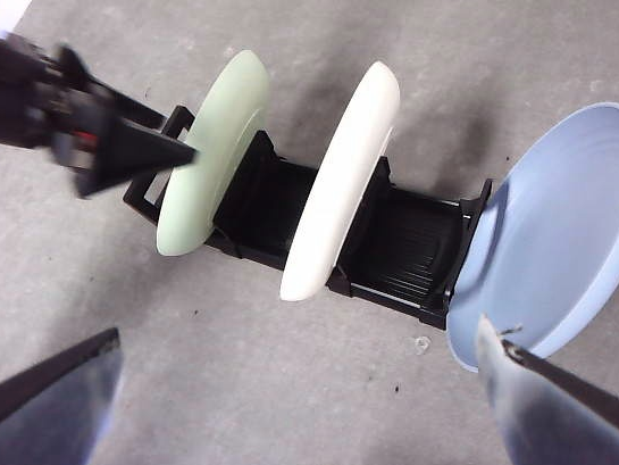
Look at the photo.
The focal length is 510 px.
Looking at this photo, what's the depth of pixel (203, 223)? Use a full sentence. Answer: Pixel (203, 223) is at a depth of 43.5 cm.
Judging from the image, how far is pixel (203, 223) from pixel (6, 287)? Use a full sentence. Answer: In the real scene, pixel (203, 223) and pixel (6, 287) are separated by 32.7 cm, point to point.
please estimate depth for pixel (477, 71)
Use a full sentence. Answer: From the viewpoint of this photo, pixel (477, 71) is 53.9 cm away.
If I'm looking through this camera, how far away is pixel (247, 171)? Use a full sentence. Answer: The estimated depth of pixel (247, 171) from the camera is 50.0 cm.
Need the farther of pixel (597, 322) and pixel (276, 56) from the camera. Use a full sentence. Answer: Of the two, pixel (597, 322) and pixel (276, 56), the farther is pixel (276, 56).
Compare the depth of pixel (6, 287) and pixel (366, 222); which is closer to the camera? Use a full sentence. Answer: Between pixel (6, 287) and pixel (366, 222), the one more in the foreground is pixel (366, 222).
